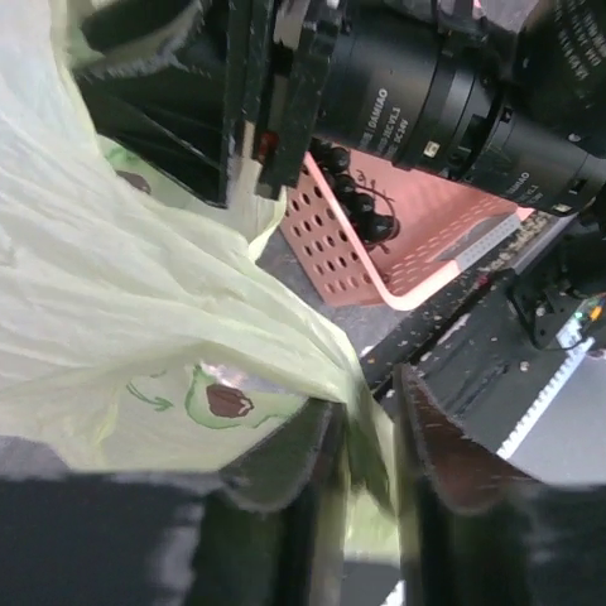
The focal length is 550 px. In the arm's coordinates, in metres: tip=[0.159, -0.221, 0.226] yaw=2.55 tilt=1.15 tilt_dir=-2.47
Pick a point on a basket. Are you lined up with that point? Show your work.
Basket: pixel (457, 220)
Where the gripper would land if it went straight down: (172, 390)
Gap right in the image ≈ 0.214 m
Gap up in the image ≈ 0.140 m
Image right, in the arm's axes = (cos(yaw), sin(yaw)) = (cos(2.55), sin(2.55)) = (-0.830, 0.558)
Image up, in the arm's axes = (-sin(yaw), cos(yaw)) = (-0.558, -0.830)
Move = gap right × image right + gap up × image up = 0.214 × (-0.830, 0.558) + 0.140 × (-0.558, -0.830) = (-0.256, 0.003) m
Target = tip + move = (0.159, -0.221) + (-0.256, 0.003) = (-0.097, -0.218) m
Distance to move = √((-0.256)² + 0.003²) = 0.256 m
Lined up (within 0.02 m)? 0.256 ≥ 0.02, so no
